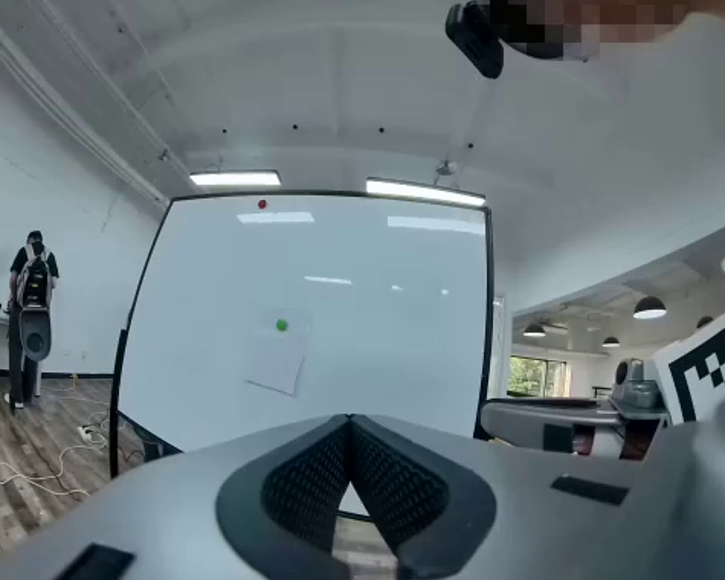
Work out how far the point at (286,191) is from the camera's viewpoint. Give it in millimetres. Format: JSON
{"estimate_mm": 701}
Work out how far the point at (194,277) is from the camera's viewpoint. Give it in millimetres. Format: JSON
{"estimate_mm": 645}
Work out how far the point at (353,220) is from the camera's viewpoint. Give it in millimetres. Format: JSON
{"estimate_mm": 646}
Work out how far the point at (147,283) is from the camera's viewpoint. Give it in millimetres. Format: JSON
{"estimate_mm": 662}
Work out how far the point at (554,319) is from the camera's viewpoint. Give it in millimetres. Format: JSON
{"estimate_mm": 3832}
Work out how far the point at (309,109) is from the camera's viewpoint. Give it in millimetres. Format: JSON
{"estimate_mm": 2364}
